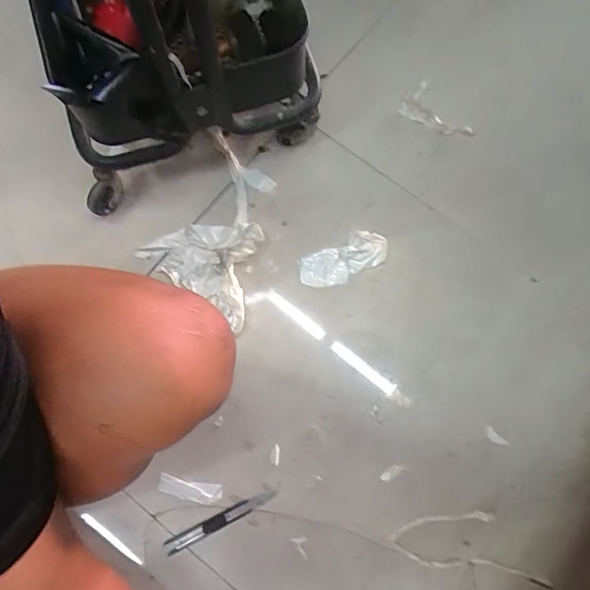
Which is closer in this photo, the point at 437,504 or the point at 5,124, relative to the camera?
the point at 437,504

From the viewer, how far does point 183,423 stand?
0.28 metres

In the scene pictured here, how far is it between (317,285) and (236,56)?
1.106 ft

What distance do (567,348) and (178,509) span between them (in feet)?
1.93

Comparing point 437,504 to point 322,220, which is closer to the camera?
point 437,504

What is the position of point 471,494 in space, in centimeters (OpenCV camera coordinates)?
(23.9, 26.9, 61.0)

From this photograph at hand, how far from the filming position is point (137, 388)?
0.26 metres

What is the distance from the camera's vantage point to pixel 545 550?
59.3 centimetres

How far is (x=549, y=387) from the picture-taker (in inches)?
24.97

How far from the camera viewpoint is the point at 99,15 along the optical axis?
1.889 feet

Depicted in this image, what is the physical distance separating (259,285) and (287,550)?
365 millimetres

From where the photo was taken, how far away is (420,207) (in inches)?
27.93

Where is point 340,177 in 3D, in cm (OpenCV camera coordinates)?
(7.5, -19.0, 73.2)

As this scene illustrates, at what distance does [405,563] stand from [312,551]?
123mm

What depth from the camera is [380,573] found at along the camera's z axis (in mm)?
588

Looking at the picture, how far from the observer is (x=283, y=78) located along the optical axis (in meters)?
0.55

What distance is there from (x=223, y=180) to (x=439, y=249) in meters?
0.36

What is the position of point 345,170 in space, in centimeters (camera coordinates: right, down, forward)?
(8.3, -20.3, 73.4)

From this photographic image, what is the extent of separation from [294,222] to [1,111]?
530 mm

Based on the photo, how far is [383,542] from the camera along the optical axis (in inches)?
23.44

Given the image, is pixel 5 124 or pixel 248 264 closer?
pixel 248 264
